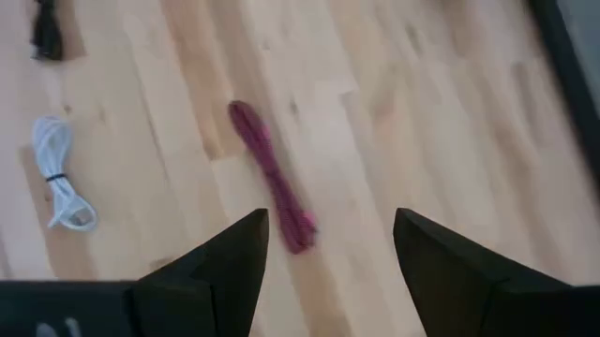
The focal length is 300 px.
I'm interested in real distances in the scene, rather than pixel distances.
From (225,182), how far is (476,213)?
27.5 cm

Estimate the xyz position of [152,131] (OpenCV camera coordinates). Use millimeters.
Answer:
(-160, -39, 315)

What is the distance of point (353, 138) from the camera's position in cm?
33.0

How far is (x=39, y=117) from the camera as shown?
30.7 cm

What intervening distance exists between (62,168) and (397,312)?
0.37m

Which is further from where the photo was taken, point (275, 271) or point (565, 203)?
point (565, 203)

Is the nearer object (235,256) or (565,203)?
(235,256)

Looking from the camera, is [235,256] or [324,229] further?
[324,229]

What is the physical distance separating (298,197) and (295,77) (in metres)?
0.13

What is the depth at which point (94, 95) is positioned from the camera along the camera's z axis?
31.2 centimetres

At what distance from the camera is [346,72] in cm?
33.4

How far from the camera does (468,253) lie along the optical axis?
71 millimetres

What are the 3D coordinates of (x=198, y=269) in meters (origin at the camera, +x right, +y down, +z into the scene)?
(-0.023, 0.021, 0.064)

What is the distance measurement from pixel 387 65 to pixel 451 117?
0.09m

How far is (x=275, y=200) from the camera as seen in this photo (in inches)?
12.51

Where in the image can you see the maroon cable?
(272, 188)

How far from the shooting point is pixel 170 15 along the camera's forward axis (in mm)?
323

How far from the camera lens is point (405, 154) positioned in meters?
0.33
